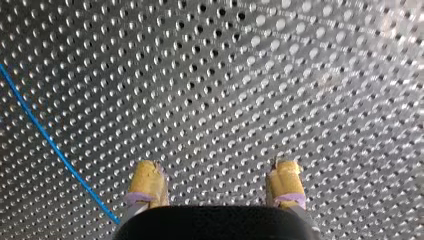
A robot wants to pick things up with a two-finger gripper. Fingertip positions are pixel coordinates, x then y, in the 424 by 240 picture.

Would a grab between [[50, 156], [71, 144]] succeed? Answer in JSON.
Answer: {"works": true}

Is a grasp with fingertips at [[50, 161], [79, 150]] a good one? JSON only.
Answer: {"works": true}

